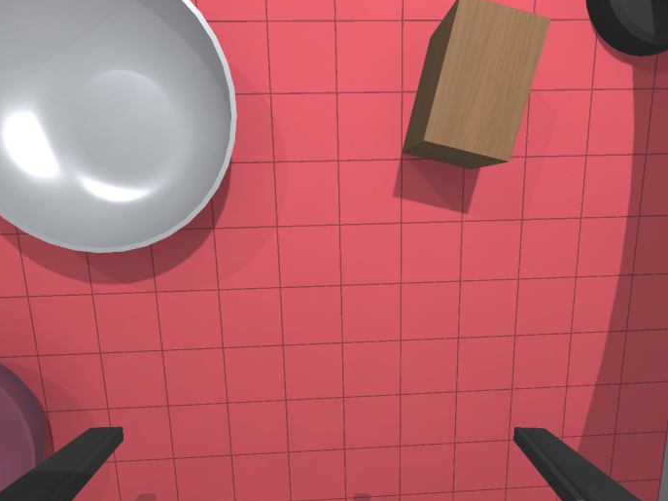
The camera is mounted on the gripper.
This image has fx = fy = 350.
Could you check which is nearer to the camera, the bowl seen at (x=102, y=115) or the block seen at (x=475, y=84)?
The block.
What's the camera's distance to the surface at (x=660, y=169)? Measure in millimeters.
255 millimetres.
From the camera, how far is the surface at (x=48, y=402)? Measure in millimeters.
257 millimetres.
